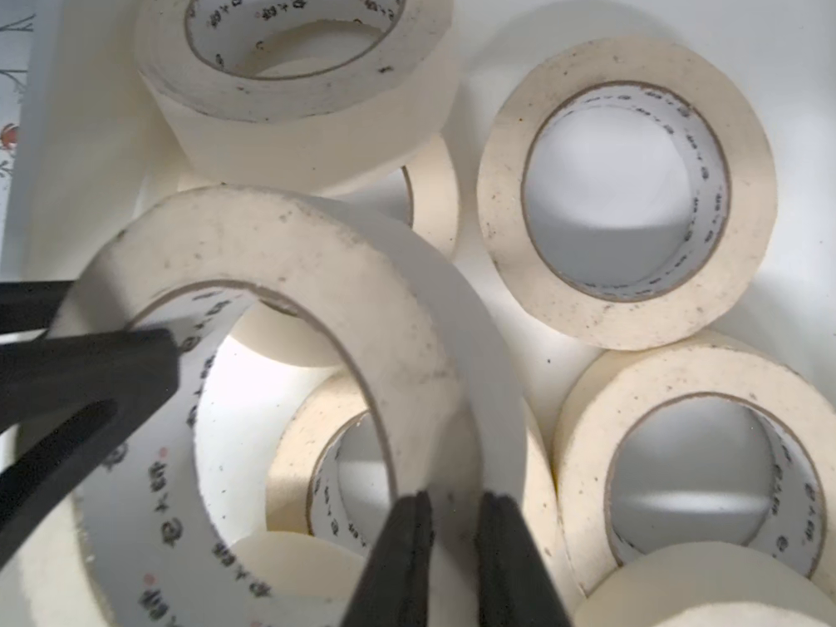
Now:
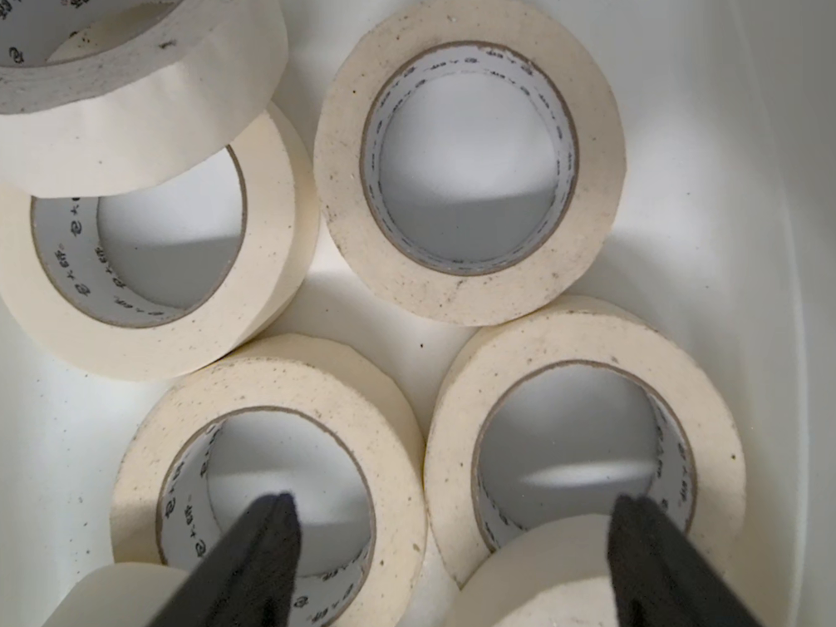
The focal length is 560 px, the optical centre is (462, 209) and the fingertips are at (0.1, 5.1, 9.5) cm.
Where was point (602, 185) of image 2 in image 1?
[751, 228]
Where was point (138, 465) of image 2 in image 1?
[295, 443]
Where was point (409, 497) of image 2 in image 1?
[544, 504]
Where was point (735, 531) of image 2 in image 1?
out of view
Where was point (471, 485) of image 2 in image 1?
[603, 499]
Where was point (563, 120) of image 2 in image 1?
[713, 163]
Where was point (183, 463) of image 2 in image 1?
[331, 446]
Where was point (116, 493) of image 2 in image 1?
[273, 467]
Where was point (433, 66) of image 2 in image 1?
[587, 100]
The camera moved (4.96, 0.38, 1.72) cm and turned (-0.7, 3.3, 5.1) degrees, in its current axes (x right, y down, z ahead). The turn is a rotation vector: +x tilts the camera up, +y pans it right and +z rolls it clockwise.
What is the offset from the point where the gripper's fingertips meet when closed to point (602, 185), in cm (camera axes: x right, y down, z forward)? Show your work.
In image 1: (751, 228)
Lens distortion: small
Without the rotation = (751, 228) rotated by (0.7, -3.3, -5.1) degrees = (712, 197)
Disparity in x = 712 − 602 = 110 px
Pixels from centre = 712 − 462 = 250 px
Depth = (focal length × move right − pixels from centre × move ahead) ÷ disparity = (560 × 4.96 − 250 × 1.72) ÷ 110 = (2777.6 − 430) ÷ 110 = 2347.6 ÷ 110 = 21.3 cm
Right of the camera = (x − centre x) × depth ÷ focal length = (602 − 462) × 21.3 ÷ 560 = 5.3 cm
Down from the camera = (y − centre y) × depth ÷ focal length = (185 − 209) × 21.3 ÷ 560 = -0.9 cm
From the fingertips = (right, down, depth) − fingertips = (5.3, -0.9, 21.3) − (0.1, 5.1, 9.5) = (5.2, -6.0, 11.8) cm
If I closed now, would that point be between the fingertips? no
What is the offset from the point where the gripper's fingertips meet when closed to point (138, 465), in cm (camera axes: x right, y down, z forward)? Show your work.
In image 1: (295, 443)
Lens distortion: small
Without the rotation = (295, 443) rotated by (0.7, -3.3, -5.1) degrees = (282, 455)
Disparity in x = 282 − 138 = 144 px
Pixels from centre = 282 − 462 = -180 px
Depth = (focal length × move right − pixels from centre × move ahead) ÷ disparity = (560 × 4.96 − (-180) × 1.72) ÷ 144 = (2777.6 − (-309.6)) ÷ 144 = 3087.2 ÷ 144 = 21.4 cm
Right of the camera ≈ -12.4 cm
Down from the camera ≈ 9.2 cm
From the fingertips = (right, down, depth) − fingertips = (-12.4, 9.2, 21.4) − (0.1, 5.1, 9.5) = (-12.5, 4.1, 11.9) cm
If I closed now, would that point be between the fingertips? no
